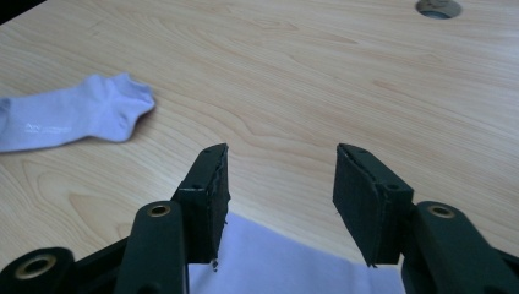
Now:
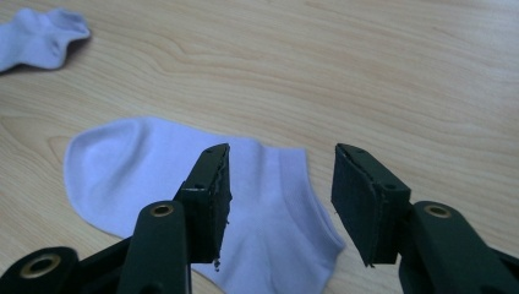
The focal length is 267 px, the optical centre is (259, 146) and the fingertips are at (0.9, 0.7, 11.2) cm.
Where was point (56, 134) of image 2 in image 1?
[124, 220]
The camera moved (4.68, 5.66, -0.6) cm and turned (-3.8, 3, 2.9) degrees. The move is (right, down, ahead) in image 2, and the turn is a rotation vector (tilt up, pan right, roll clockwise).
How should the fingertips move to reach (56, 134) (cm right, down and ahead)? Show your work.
Same point in image 1: (124, 220)
Lens distortion: small
With the camera's turn undone = (124, 220) rotated by (3.8, -3, -2.9) degrees = (112, 210)
Shift in y = 210 − 134 = 76 px
Pixels from centre = 210 − 146 = 64 px
Depth = (focal length × move down − pixels from centre × move ahead) ÷ shift = (267 × 5.66 − 64 × (-0.6)) ÷ 76 = (1511.22 − (-38.4)) ÷ 76 = 1549.62 ÷ 76 = 20.4 cm
Right of the camera = (x − centre x) × depth ÷ focal length = (56 − 259) × 20.4 ÷ 267 = -15.5 cm
Down from the camera = (y − centre y) × depth ÷ focal length = (134 − 146) × 20.4 ÷ 267 = -0.9 cm
From the fingertips = (right, down, depth) − fingertips = (-15.5, -0.9, 20.4) − (0.9, 0.7, 11.2) = (-16.4, -1.6, 9.2) cm
Is that point where the fingertips would close? no
